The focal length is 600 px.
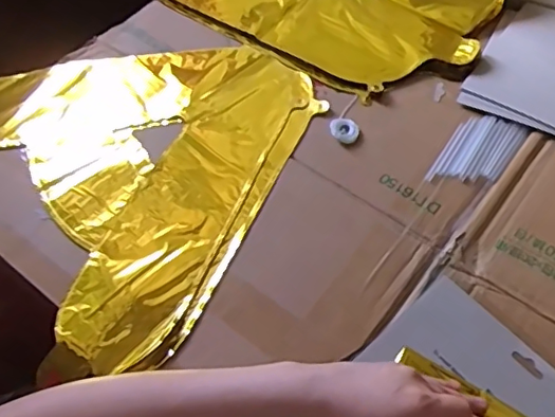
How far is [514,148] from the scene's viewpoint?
23.63 inches

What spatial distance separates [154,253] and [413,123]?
296mm

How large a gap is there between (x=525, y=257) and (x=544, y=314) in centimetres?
5.4

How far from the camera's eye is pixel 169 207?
589 millimetres

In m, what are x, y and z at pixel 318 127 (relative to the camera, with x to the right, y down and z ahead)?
(0.043, -0.085, 0.631)

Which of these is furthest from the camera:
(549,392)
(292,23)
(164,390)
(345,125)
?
(292,23)

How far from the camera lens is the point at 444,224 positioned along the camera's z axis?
0.560 metres

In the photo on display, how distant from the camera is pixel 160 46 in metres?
0.723

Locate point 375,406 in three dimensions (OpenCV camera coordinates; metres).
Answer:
(0.067, 0.134, 0.408)

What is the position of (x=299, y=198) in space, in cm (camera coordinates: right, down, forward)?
(2.2, -1.0, 58.8)

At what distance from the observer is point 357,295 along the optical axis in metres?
0.528

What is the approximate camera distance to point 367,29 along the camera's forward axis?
27.47 inches

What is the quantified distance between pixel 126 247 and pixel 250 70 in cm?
24.8

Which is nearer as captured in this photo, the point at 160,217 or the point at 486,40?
the point at 160,217

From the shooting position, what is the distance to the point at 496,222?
0.557 m

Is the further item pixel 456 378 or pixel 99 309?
pixel 99 309

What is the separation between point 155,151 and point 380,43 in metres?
0.280

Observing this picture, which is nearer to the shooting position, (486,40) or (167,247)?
(167,247)

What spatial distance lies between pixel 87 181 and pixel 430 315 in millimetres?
365

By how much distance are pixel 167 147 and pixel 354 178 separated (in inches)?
7.81

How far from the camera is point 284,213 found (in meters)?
0.580

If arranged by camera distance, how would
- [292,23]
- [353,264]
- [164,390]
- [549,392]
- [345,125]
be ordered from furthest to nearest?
[292,23] → [345,125] → [353,264] → [549,392] → [164,390]

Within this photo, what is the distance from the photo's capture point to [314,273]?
1.786 feet
